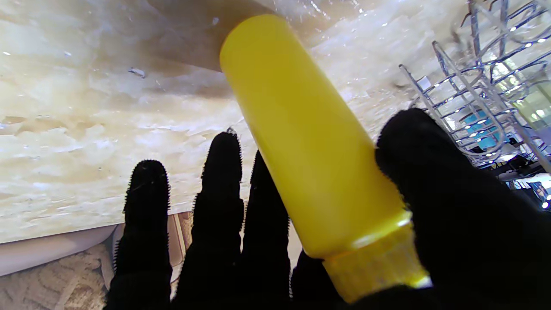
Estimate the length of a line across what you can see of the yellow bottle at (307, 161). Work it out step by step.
Physical size ≈ 3.9 cm
Edge pixels: (273, 178), (366, 133)
Apparent size = √((366 − 273)² + (178 − 133)²) = 103 px
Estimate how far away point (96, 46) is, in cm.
11.4
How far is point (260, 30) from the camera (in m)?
0.11
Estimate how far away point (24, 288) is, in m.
0.29
